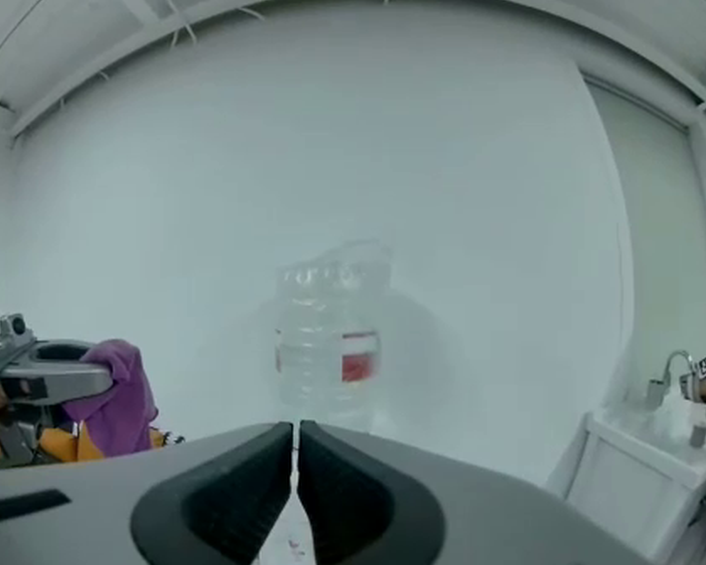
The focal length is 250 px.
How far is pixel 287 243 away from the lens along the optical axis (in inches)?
32.67

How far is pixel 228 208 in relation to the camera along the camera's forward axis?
0.841 metres

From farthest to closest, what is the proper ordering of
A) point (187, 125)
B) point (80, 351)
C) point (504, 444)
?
point (187, 125) → point (504, 444) → point (80, 351)

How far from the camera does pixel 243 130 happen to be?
0.863m

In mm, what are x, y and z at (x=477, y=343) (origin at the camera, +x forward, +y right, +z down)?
(810, 417, 194)

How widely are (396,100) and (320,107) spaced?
286 mm

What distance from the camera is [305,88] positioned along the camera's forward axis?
87.4 centimetres

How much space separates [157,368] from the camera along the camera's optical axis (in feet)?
2.623

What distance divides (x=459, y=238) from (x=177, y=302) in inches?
40.97

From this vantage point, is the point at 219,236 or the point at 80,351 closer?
the point at 80,351

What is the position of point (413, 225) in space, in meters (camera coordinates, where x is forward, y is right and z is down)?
(0.835, 0.201, -0.187)

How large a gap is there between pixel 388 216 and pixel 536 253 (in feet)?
1.778

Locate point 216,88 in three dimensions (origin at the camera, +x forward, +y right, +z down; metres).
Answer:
(0.882, -0.566, -0.892)

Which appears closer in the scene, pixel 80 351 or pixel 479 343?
pixel 80 351

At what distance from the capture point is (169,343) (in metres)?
0.806

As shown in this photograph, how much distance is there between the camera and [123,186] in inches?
33.86

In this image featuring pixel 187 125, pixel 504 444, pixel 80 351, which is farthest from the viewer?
pixel 187 125

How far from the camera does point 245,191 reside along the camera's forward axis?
0.845m

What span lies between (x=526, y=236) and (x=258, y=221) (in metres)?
0.938

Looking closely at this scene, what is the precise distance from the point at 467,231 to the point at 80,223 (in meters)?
1.803

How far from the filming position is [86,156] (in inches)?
34.97

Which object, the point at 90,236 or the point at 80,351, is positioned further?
the point at 90,236

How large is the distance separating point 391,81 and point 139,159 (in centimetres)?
116.2
